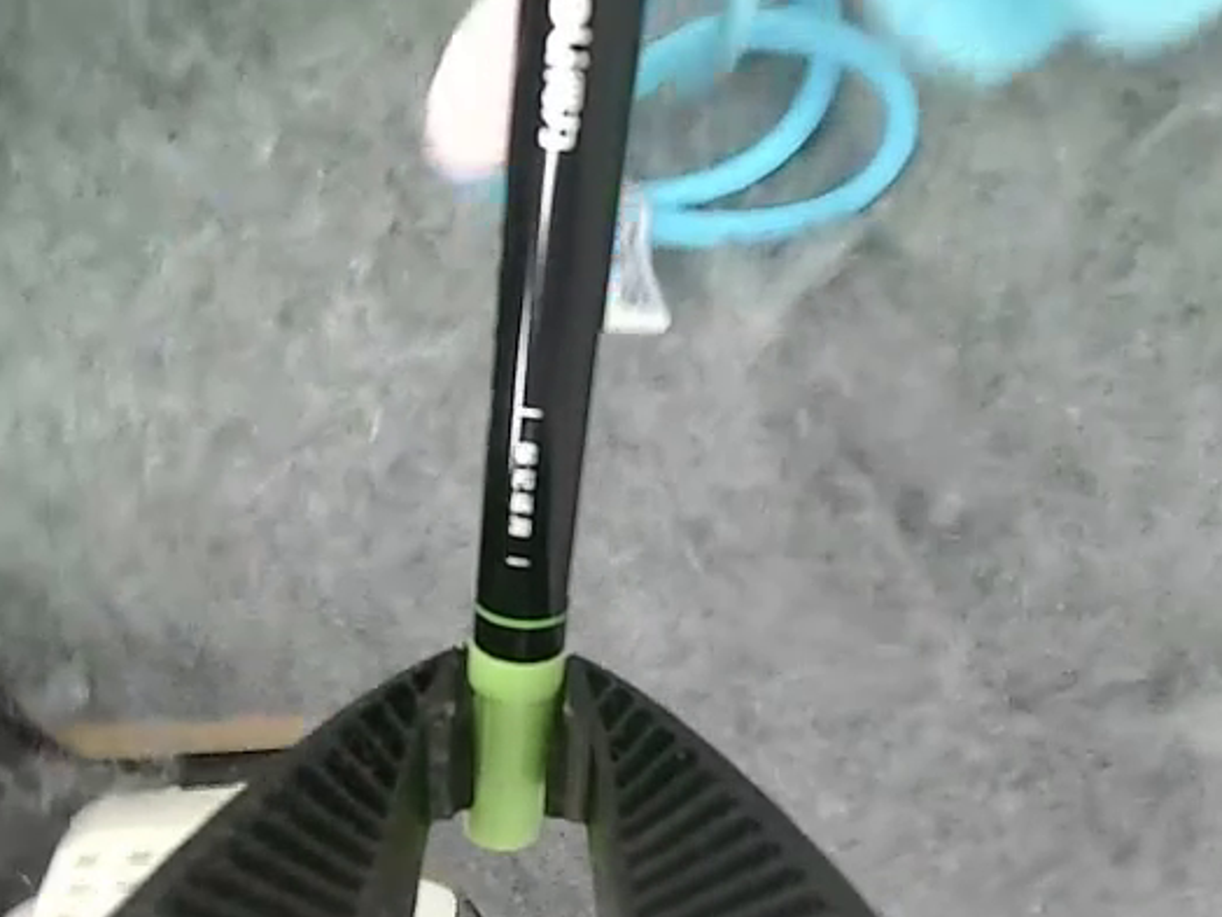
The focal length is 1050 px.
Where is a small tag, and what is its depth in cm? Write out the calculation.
Position in the image: (635, 297)
Opposite edges: (637, 192), (637, 334)
Apparent size = 334 - 192 = 142 px
Real size ≈ 2.6 cm
Depth = focal length · real size / apparent size = 1050 · 2.6 / 142 = 19.2 cm
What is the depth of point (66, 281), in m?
0.193
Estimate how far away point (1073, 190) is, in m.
0.192
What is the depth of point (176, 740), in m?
0.232
